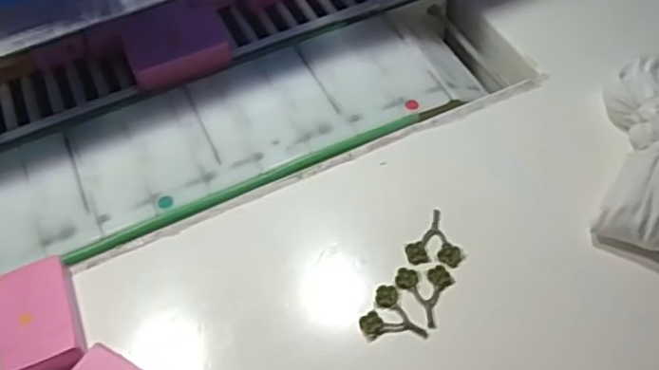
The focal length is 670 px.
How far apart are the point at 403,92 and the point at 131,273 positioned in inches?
9.29

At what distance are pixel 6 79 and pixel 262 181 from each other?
0.806 feet

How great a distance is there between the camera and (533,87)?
1.673 feet

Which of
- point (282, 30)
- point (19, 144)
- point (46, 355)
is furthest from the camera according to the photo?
point (282, 30)

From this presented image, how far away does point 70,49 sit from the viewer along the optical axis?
0.548 meters

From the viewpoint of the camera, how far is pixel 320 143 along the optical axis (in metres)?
0.478

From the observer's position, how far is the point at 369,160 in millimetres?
478

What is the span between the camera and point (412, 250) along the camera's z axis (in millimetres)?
427

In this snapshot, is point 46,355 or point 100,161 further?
point 100,161

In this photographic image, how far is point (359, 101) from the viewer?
1.640ft

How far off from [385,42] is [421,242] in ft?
0.618

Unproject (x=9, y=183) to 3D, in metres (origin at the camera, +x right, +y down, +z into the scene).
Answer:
(-0.230, -0.001, 0.478)

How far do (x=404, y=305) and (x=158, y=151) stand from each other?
0.213 meters

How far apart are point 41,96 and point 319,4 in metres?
0.245

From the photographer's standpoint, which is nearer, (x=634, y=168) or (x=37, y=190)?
(x=634, y=168)

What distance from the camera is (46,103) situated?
536mm

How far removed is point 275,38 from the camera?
55.5 centimetres

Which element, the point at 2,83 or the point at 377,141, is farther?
the point at 2,83

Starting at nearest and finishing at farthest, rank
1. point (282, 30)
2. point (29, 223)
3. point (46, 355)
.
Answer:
point (46, 355) → point (29, 223) → point (282, 30)

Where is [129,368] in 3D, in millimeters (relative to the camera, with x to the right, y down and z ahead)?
(-114, 105, 381)

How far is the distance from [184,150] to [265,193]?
0.227ft

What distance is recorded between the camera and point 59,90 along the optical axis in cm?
54.4

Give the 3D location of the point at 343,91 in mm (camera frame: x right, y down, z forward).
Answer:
(11, -71, 508)
